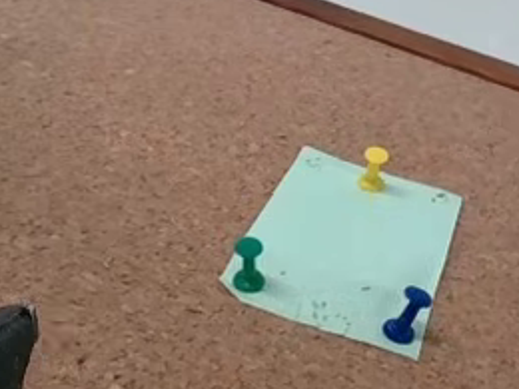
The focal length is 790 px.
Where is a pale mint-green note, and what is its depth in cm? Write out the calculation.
Position in the image: (350, 252)
Edges: (257, 220), (439, 278)
Apparent span = √((439 - 257)² + (278 - 220)²) = 191 px
Physical span ≈ 4.9 cm
Depth = focal length × physical span / apparent span = 790 × 4.9 / 191 = 20.3 cm
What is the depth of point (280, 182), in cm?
22.6
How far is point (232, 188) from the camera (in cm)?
22.0
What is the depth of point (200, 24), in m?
0.310
